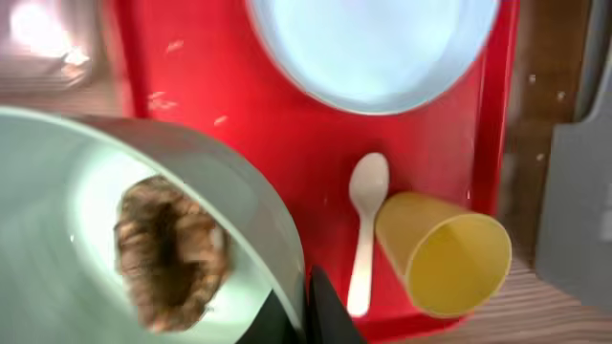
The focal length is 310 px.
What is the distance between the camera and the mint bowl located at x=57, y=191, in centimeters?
11.0 cm

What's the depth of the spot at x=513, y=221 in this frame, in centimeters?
30.5 cm

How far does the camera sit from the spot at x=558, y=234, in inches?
11.6 in

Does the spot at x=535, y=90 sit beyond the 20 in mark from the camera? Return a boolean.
false

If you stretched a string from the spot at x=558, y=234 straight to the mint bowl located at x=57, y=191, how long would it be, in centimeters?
38.3 cm

